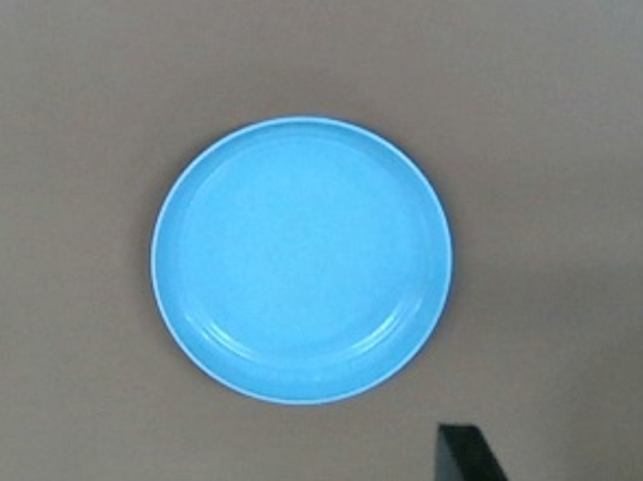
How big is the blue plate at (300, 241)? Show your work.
Physical size ~ 20.0 cm
Edge pixels: (152, 261), (451, 261)
Size in the image = 451 - 152 = 299 px
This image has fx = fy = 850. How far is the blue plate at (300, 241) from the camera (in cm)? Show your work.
Distance = focal length * physical size / size in the image = 850 * 20.0 / 299 = 56.9 cm
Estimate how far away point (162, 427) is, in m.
0.61
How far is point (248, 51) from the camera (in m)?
0.56
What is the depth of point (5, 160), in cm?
57.2
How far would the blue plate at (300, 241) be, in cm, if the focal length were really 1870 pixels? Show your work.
Distance = focal length * physical size / size in the image = 1870 * 20.0 / 299 = 125.1 cm
